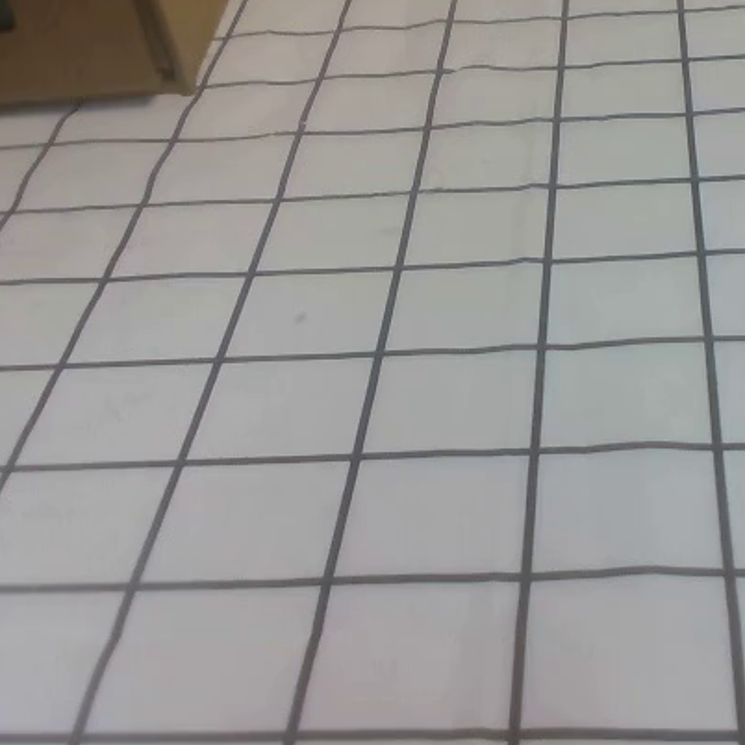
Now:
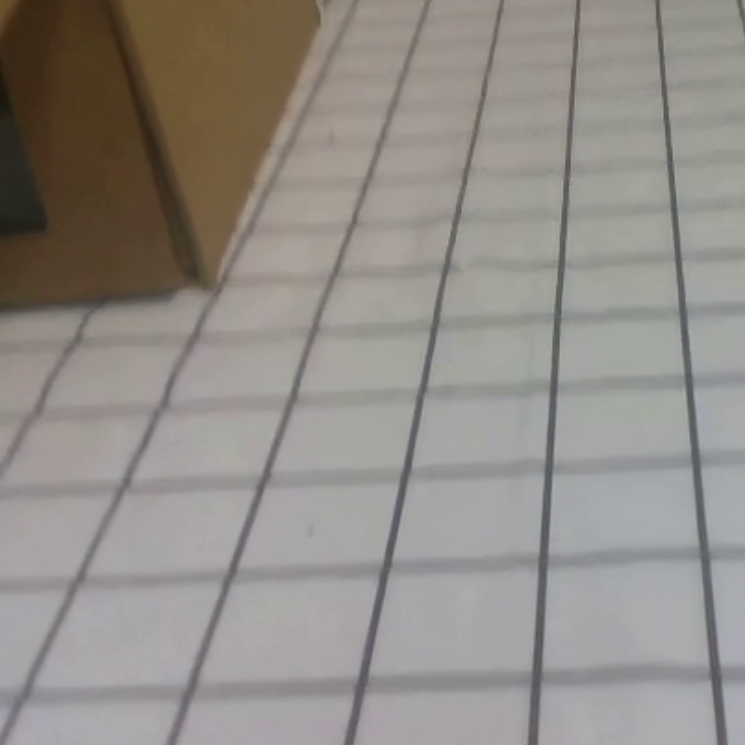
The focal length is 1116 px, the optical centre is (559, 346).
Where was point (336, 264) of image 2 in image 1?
[321, 69]
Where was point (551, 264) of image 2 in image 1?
[550, 66]
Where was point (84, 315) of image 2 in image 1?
[59, 118]
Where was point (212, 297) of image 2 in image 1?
[191, 101]
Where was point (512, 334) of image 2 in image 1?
[509, 136]
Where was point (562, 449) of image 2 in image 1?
[561, 246]
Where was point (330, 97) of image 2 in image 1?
out of view
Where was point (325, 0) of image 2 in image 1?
out of view
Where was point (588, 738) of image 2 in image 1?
[588, 515]
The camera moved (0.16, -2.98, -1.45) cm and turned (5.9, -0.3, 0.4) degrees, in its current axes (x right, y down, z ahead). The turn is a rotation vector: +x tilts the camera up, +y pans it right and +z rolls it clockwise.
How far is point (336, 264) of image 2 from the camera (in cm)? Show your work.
Match in image 1: (321, 69)
Lens distortion: small
Without the rotation = (321, 69) rotated by (-5.9, 0.3, -0.4) degrees = (330, 190)
Disparity in y = 190 - 264 = -74 px
Pixels from centre = 190 - 346 = -156 px
Depth = (focal length * move down - pixels from centre * move ahead) / disparity = (1116 * (-2.98) - (-156) * (-1.45)) / (-74) = (-3325.68 - 226.2) / (-74) = -3551.88 / (-74) = 48.0 cm
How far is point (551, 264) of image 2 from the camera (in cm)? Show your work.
Match in image 1: (550, 66)
Lens distortion: small
Without the rotation = (550, 66) rotated by (-5.9, 0.3, -0.4) degrees = (554, 186)
Disparity in y = 186 - 264 = -78 px
Pixels from centre = 186 - 346 = -160 px
Depth = (focal length * move down - pixels from centre * move ahead) / disparity = (1116 * (-2.98) - (-160) * (-1.45)) / (-78) = (-3325.68 - 232) / (-78) = -3557.68 / (-78) = 45.6 cm
